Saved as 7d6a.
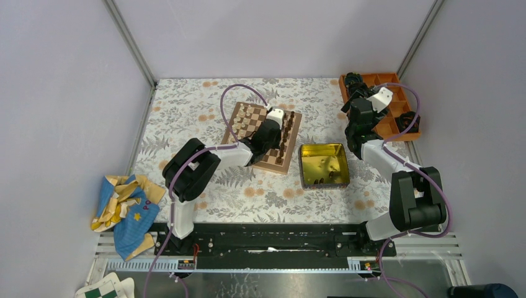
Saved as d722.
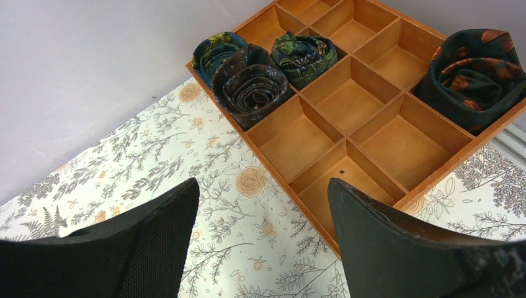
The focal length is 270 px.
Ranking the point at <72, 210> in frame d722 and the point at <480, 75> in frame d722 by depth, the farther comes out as the point at <72, 210> in frame d722.
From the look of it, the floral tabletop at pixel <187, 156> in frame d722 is 15.6 in from the camera.
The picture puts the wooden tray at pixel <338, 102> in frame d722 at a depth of 14.2 in.
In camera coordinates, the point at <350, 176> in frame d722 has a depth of 12.4 in.
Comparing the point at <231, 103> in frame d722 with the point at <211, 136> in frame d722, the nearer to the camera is the point at <231, 103> in frame d722.
